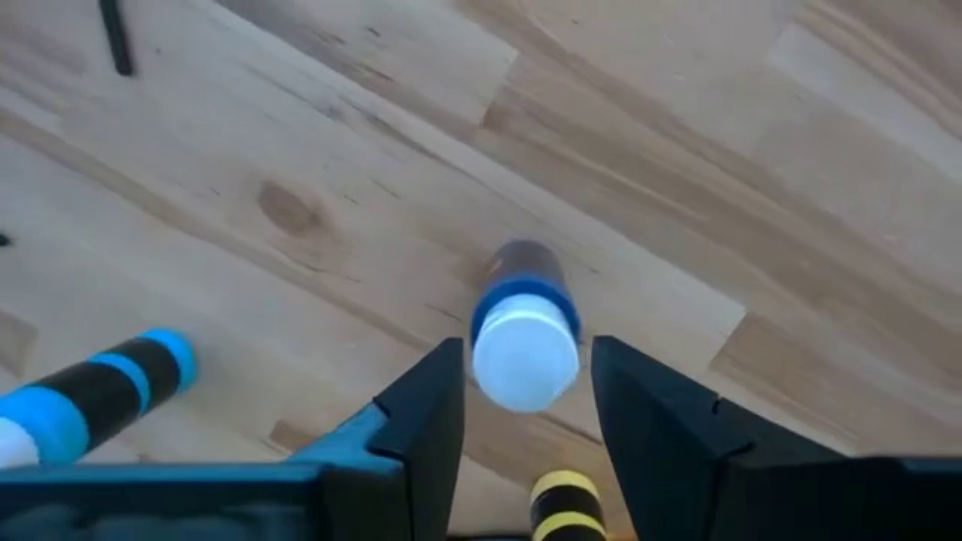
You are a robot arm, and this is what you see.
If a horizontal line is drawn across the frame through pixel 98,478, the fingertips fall above it.
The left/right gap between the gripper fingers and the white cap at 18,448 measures 6.5 in to the left.
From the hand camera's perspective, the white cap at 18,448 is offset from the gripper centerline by 2.1 in down.
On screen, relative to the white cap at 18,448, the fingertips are higher.
